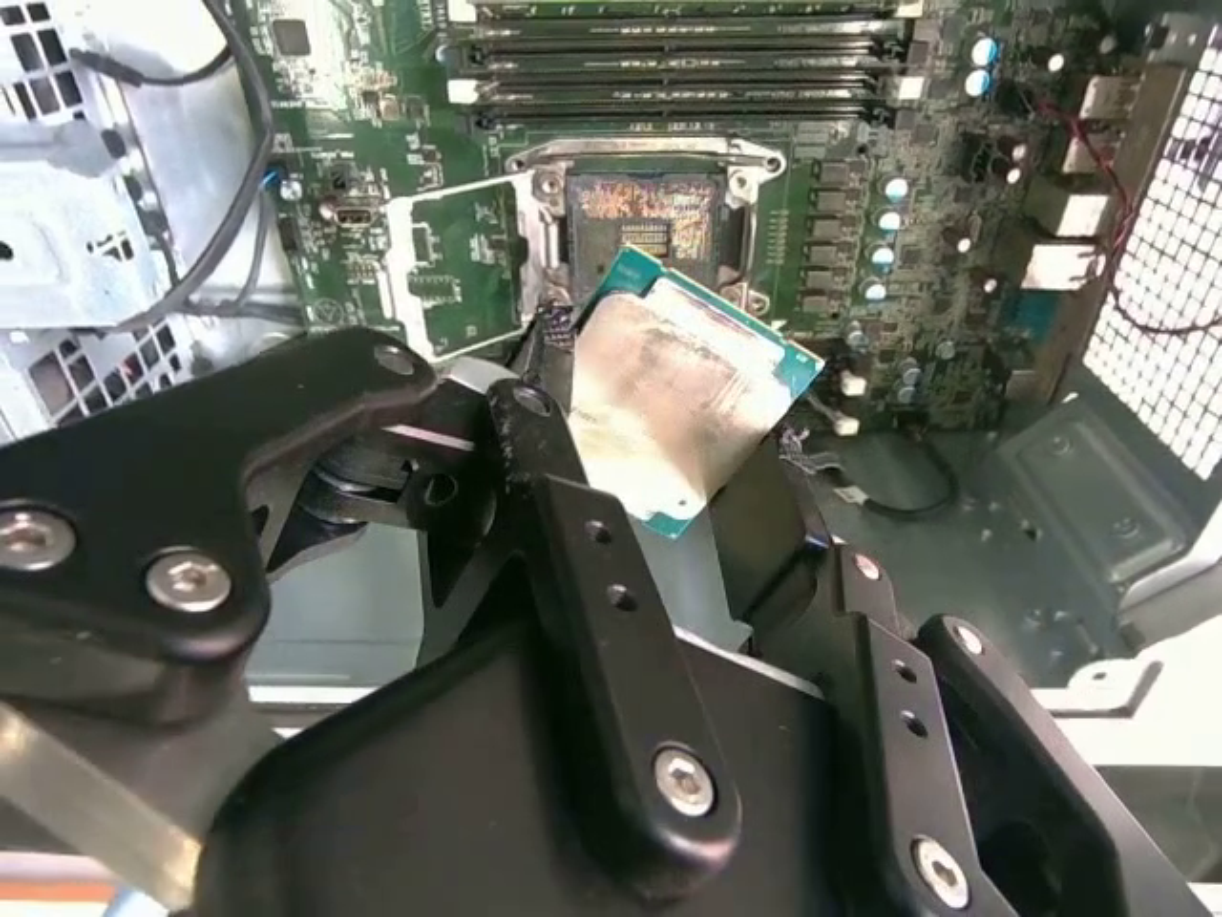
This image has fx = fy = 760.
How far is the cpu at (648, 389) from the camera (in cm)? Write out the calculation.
Real size ≈ 4.1 cm
Edge pixels: (575, 344), (749, 451)
Size in pixels = √((749 - 575)² + (451 - 344)²) = 204 px
Depth = focal length × real size / size in pixels = 760 × 4.1 / 204 = 15.3 cm
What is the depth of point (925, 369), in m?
0.327
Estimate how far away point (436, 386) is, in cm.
11.4
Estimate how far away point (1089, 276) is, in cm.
27.0
